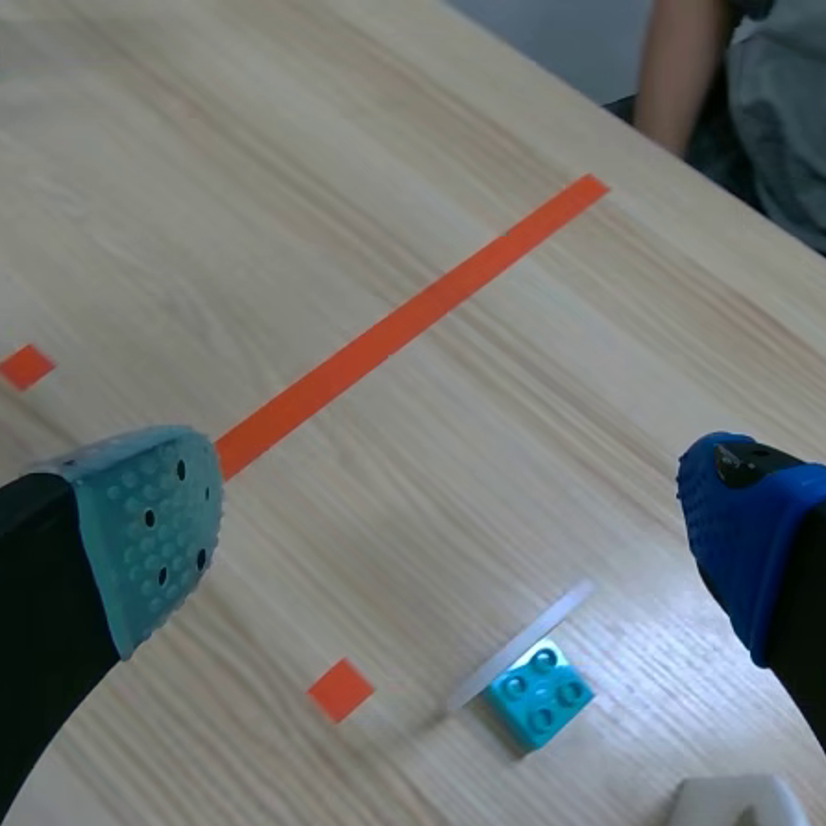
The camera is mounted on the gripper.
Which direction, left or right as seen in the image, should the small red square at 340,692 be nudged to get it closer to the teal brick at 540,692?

right

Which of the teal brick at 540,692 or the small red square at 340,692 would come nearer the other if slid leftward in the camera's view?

the teal brick

